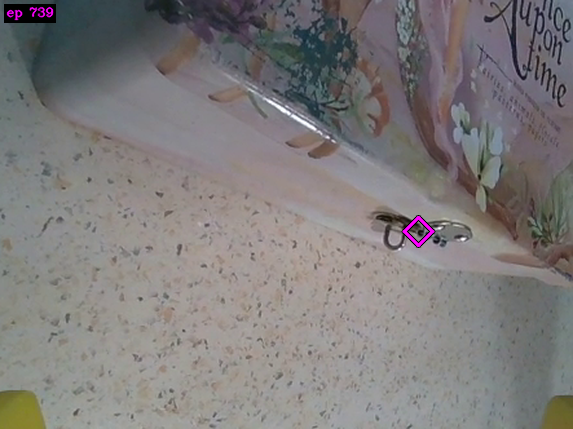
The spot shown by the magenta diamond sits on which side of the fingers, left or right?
right
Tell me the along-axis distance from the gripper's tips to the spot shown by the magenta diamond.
approx. 9.3 centimeters
